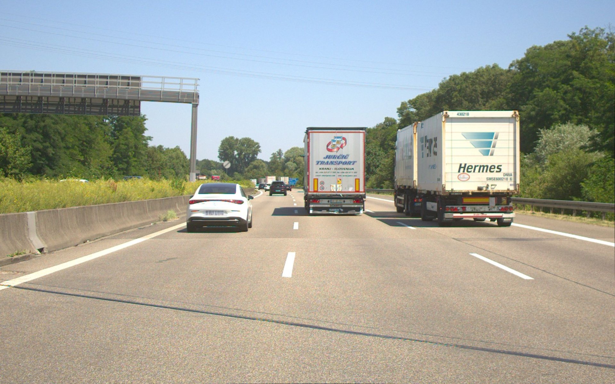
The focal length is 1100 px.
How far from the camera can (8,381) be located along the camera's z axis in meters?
8.11

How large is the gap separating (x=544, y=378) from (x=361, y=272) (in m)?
9.19

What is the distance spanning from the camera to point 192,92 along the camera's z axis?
74.8 m

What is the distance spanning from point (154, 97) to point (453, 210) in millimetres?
42318

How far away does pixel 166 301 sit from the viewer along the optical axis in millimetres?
13451

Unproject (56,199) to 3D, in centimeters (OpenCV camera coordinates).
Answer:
(-575, 26, 2539)

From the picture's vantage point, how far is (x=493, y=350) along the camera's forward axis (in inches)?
384

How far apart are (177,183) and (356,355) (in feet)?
138

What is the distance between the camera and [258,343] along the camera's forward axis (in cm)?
1014

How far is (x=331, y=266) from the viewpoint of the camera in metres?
18.8

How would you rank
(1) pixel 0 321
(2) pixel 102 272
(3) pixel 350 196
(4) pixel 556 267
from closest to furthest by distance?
1. (1) pixel 0 321
2. (2) pixel 102 272
3. (4) pixel 556 267
4. (3) pixel 350 196

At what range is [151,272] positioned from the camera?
17489mm

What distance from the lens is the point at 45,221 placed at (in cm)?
2313

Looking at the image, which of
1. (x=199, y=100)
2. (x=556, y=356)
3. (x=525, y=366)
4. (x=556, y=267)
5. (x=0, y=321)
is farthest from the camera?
(x=199, y=100)

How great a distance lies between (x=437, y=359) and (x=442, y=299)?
4.64 meters

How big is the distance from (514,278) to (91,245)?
11.4 meters

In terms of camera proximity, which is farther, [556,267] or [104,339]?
[556,267]

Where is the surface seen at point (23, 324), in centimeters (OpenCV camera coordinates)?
(-289, 139, 1127)

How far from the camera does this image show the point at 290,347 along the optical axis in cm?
984

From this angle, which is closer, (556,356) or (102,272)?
(556,356)

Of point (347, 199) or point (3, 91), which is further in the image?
point (3, 91)

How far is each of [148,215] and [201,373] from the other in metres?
29.4

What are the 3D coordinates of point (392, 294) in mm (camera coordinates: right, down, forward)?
(1139, 1388, 14338)
